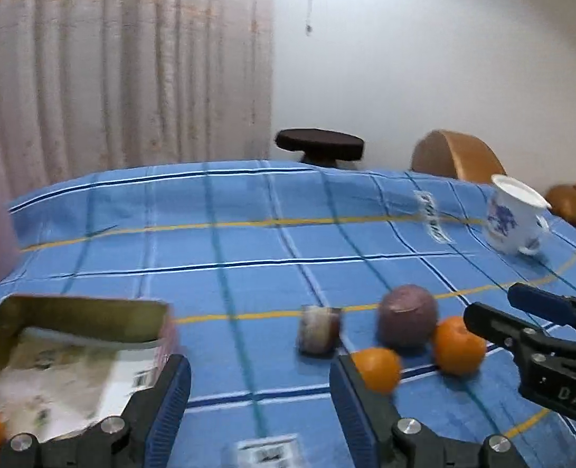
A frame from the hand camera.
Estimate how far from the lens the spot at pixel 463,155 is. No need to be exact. That's 129 cm.
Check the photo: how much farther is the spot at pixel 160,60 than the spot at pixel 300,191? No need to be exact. About 82 cm further away.
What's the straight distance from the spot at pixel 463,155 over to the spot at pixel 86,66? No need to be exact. Best guess: 157 cm.
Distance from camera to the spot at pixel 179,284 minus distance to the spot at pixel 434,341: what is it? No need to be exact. About 7 cm further away.
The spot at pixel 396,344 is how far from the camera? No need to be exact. Approximately 22 cm.
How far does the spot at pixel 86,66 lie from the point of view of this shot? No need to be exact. Depth: 91 cm.
